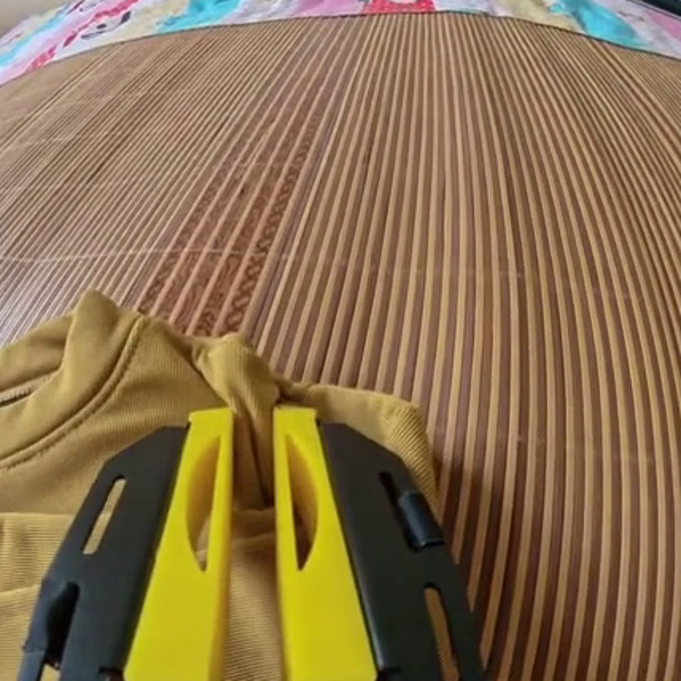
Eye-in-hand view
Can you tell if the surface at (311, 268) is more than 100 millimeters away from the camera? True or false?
True
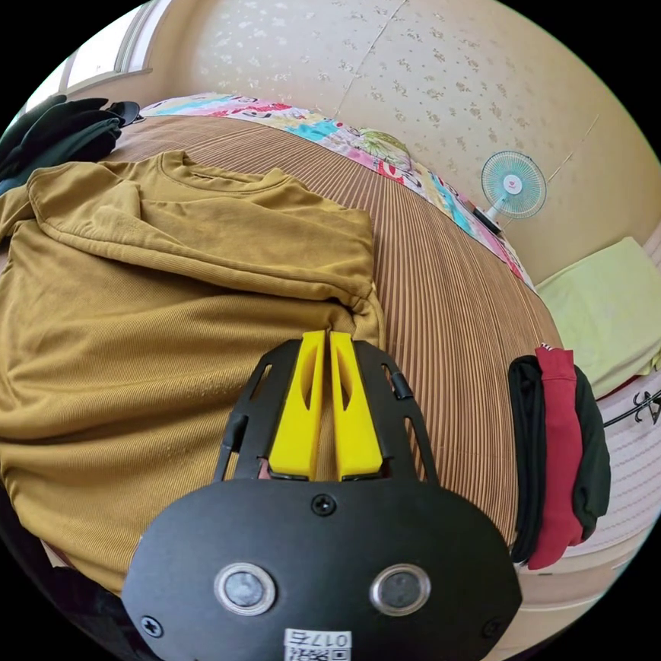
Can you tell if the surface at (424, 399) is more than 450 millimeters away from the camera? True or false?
False
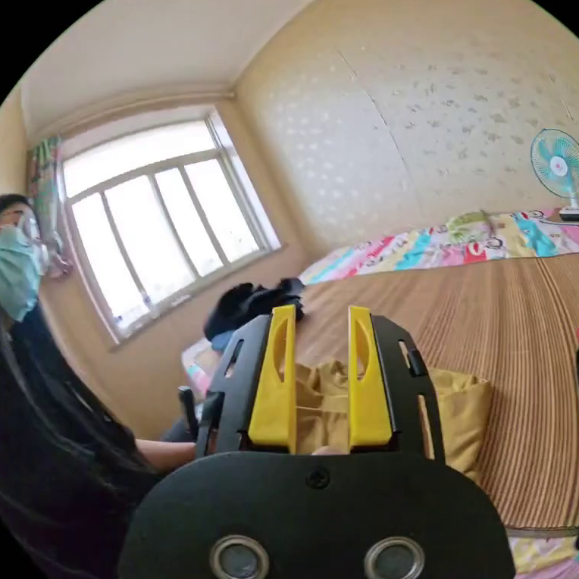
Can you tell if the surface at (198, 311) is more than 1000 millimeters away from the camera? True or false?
True
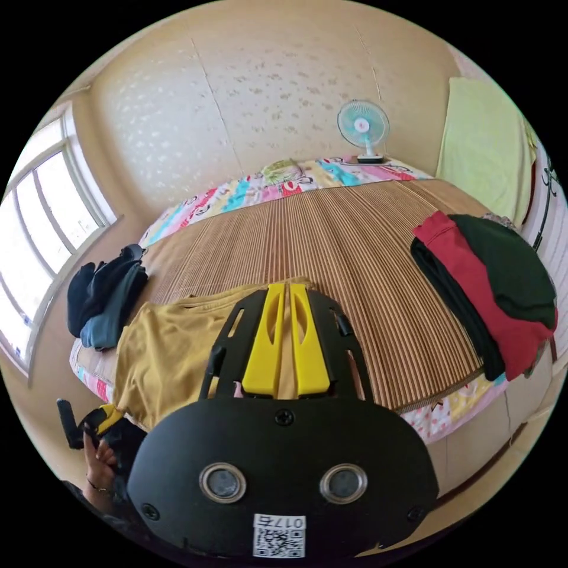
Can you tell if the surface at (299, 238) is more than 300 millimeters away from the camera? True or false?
True
